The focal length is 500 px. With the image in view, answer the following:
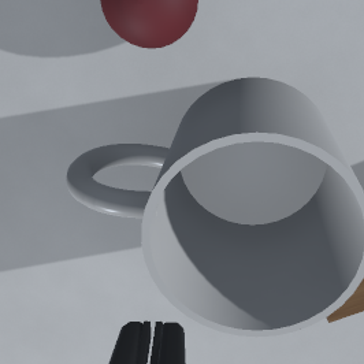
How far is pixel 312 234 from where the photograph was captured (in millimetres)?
223

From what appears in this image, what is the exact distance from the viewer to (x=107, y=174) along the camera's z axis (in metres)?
0.262

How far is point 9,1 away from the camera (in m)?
0.233

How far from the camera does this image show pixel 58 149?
0.852 ft

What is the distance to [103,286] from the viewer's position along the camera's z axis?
29.0cm

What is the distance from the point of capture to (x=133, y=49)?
0.772ft

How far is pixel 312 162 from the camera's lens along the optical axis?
0.242 metres

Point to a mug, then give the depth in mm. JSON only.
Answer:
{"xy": [244, 211], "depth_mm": 257}

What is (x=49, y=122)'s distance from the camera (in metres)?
0.254
